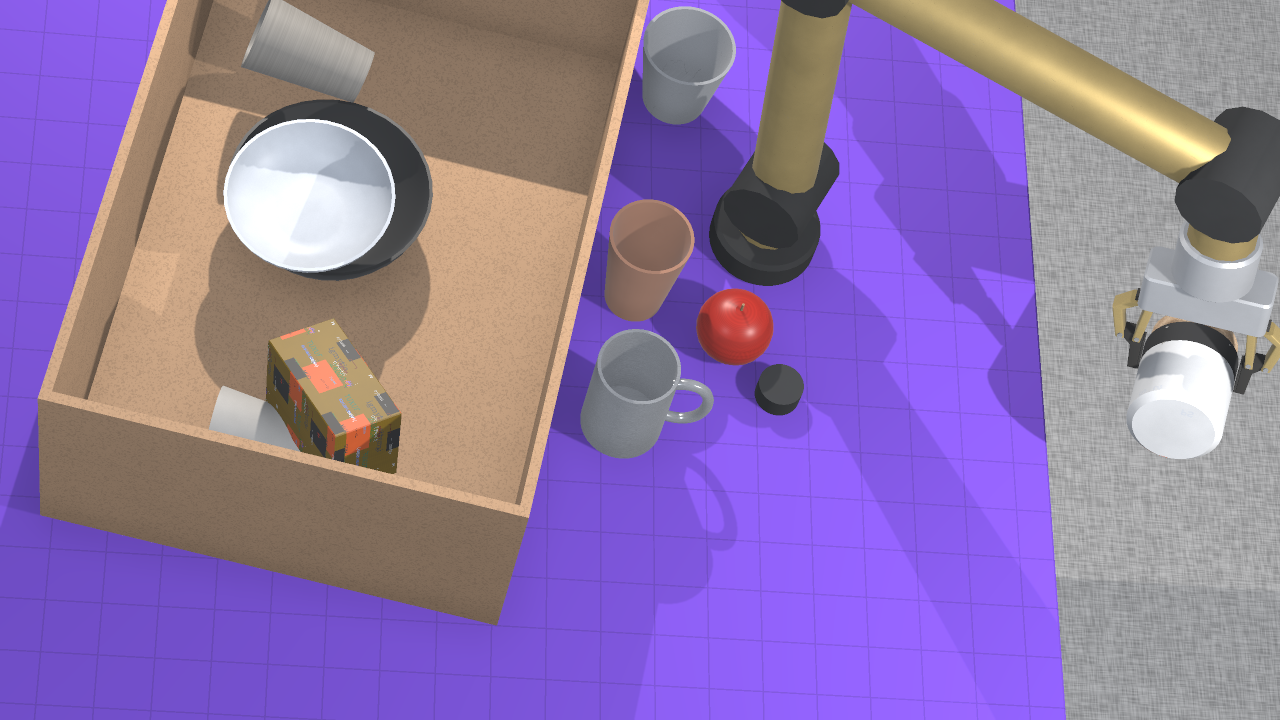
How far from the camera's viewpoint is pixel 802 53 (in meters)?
2.653

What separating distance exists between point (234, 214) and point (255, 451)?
12.90 inches

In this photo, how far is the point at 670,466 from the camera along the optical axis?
283.6 cm

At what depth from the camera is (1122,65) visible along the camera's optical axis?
4.194m

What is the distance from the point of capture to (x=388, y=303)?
2.865 metres

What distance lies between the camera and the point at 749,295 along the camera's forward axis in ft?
9.389

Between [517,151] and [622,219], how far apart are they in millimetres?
174

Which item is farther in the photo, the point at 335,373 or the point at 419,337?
the point at 419,337

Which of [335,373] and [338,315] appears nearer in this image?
[335,373]

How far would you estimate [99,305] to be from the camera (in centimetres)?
269.9

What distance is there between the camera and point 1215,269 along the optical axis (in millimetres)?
2644

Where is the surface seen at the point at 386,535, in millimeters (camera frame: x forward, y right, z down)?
(2626, -208, 144)

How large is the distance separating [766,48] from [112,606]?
84.3cm

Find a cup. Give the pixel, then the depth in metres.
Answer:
(306, 52), 2.841 metres

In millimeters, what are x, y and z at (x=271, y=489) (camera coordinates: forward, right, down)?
(2592, -299, 105)

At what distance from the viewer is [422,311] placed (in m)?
2.867

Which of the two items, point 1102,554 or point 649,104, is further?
point 1102,554

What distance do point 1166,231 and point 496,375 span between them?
1482mm

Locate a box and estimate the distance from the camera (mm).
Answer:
(332,398), 2653 mm
